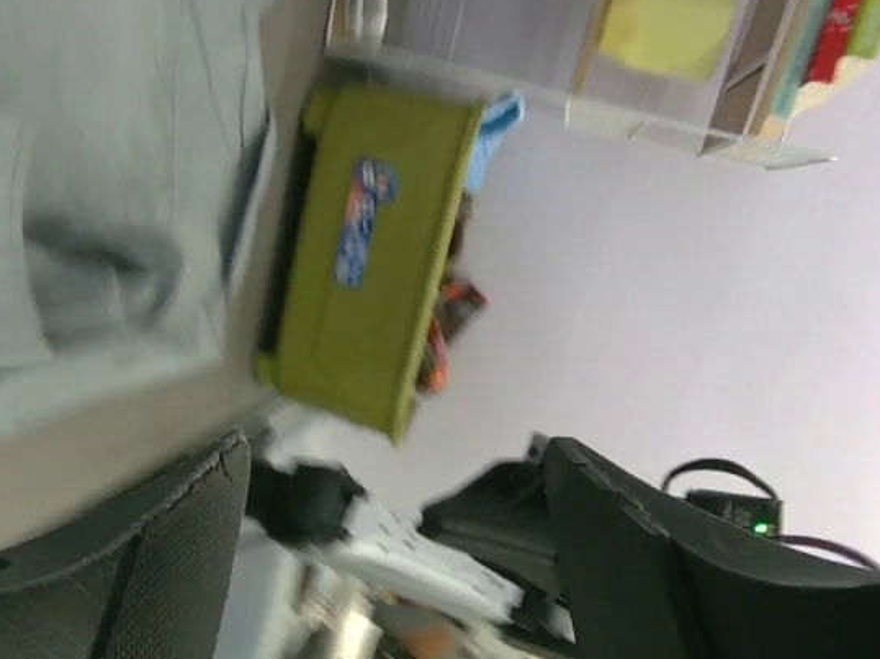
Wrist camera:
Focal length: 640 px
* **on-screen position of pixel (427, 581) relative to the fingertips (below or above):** below
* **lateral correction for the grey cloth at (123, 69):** left
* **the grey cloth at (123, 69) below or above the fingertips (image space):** above
